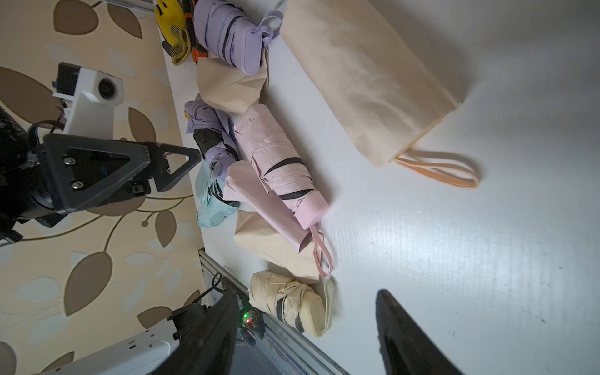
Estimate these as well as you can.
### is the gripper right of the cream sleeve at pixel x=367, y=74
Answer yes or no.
No

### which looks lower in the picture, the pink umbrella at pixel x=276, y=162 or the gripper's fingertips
The gripper's fingertips

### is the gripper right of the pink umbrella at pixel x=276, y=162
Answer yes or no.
Yes

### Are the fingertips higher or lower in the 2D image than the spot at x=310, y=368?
Higher

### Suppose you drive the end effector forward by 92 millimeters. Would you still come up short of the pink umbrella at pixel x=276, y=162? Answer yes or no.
Yes

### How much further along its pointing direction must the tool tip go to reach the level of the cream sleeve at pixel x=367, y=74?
116 millimeters

